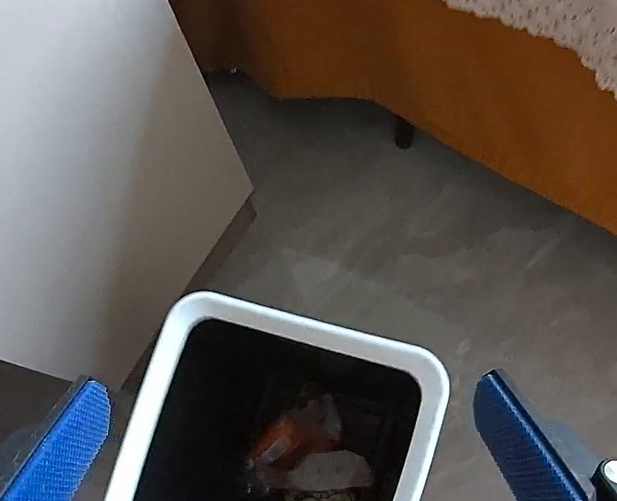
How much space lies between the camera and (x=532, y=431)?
0.260 feet

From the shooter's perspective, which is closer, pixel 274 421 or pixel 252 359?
pixel 252 359

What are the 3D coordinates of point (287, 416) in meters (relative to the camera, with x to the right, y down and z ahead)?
(-0.024, 0.197, 0.515)

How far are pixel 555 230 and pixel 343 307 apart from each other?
1.139 feet

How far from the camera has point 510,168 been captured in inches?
20.35

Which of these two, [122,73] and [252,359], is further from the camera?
[252,359]

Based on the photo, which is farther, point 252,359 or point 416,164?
point 416,164

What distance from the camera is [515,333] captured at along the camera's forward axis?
569 mm

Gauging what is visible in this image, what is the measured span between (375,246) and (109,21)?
0.469 metres

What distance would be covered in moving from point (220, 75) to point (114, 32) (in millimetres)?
565

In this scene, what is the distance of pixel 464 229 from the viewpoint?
0.640m

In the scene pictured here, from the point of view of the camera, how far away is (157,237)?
1.543 ft

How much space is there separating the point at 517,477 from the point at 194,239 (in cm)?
49.7

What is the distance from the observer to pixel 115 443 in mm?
572

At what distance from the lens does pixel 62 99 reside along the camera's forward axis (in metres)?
0.285

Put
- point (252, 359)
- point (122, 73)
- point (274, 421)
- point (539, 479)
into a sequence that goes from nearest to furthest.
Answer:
point (539, 479)
point (122, 73)
point (252, 359)
point (274, 421)

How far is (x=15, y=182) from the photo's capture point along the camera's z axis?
27.8cm

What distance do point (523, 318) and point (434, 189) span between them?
23.7cm

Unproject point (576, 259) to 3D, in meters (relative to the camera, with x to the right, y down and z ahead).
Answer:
(0.404, 0.012, 0.596)

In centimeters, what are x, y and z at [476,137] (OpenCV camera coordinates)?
(20.4, -13.7, 51.1)

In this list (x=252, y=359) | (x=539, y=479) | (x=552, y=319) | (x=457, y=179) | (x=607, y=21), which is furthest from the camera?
(x=457, y=179)

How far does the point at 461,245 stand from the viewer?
631 mm

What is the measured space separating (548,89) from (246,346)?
1.221 feet
